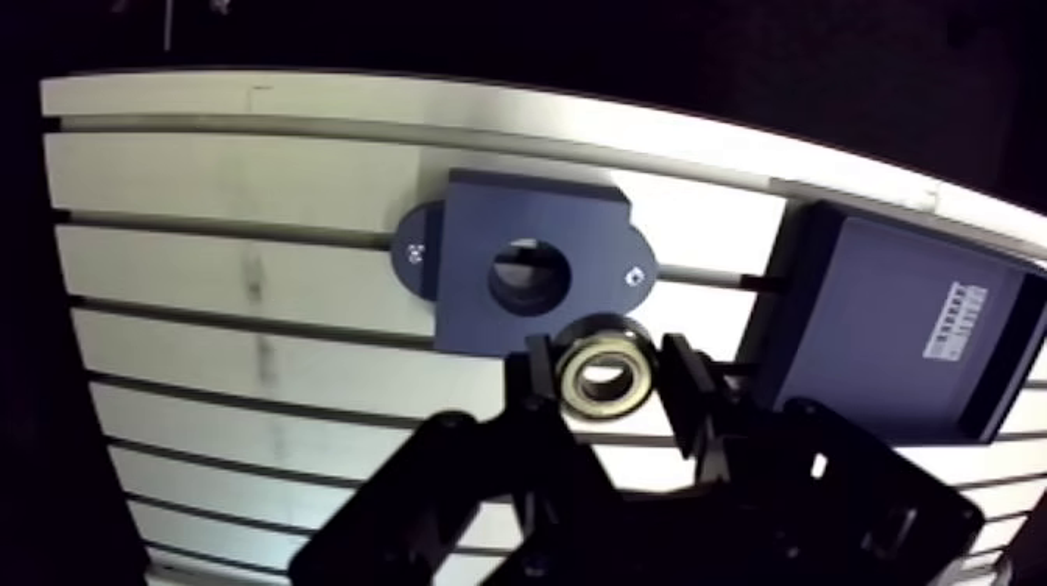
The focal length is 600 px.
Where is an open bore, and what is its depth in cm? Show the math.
Position in the image: (530, 279)
Edges: (488, 278), (569, 278)
Size in pixels = 569 - 488 = 81 px
True size ≈ 3.4 cm
Depth = focal length · true size / size in pixels = 600 · 3.4 / 81 = 25.2 cm
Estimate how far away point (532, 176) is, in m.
0.251
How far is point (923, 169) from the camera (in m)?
0.254
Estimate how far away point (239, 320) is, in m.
0.287
